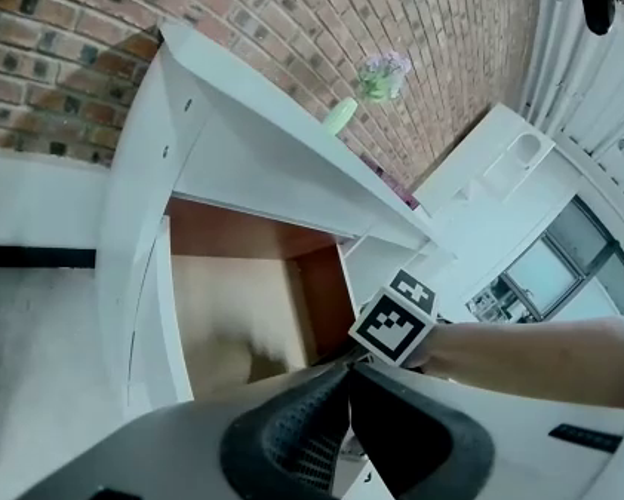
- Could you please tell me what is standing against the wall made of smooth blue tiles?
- The wall is actually brick, and a light green vase with flowers stands by it.
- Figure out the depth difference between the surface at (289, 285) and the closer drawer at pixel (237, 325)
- approx. 0.117 metres
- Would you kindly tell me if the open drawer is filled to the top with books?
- No, there are no books to be seen in the open drawer.
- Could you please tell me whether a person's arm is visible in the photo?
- Yes, on the right side.
